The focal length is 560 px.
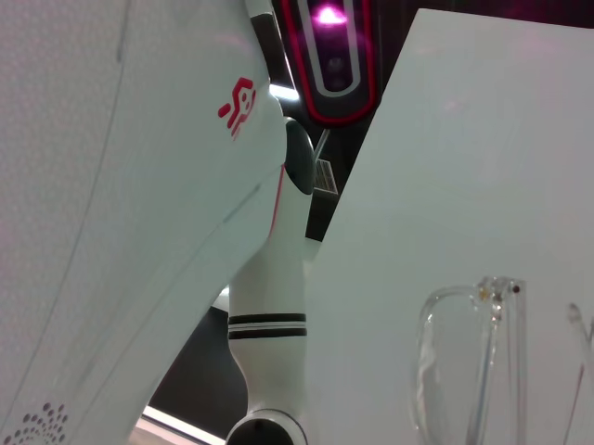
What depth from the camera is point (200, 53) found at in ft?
0.767

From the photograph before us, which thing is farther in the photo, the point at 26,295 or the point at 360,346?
the point at 360,346

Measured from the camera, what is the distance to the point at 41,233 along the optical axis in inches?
7.64

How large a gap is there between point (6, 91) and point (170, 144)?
0.265 feet

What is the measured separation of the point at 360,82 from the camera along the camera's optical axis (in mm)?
306

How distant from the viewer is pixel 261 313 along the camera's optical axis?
18.67 inches

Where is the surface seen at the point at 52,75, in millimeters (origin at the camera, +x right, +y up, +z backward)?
(-79, 47, -178)

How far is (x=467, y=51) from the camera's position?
0.965 meters

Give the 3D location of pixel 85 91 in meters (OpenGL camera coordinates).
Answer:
(-0.073, 0.045, -0.191)

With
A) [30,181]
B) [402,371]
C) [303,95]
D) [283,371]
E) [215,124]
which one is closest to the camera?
[30,181]

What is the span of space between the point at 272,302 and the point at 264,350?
40 mm

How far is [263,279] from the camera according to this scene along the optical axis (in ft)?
1.545

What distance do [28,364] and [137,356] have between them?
8.6 centimetres

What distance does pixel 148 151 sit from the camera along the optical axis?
0.230 metres

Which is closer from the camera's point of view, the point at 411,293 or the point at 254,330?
the point at 254,330

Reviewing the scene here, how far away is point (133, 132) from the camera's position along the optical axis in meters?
0.217

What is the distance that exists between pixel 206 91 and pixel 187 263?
0.104 m

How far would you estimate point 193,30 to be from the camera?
227 mm

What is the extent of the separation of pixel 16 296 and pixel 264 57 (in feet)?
0.556

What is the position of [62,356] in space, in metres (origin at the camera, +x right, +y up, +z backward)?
(-0.097, -0.053, -0.229)

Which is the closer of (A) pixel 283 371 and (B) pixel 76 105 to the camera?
(B) pixel 76 105

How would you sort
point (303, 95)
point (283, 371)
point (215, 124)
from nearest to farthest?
point (215, 124), point (303, 95), point (283, 371)

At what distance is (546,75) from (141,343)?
0.848m
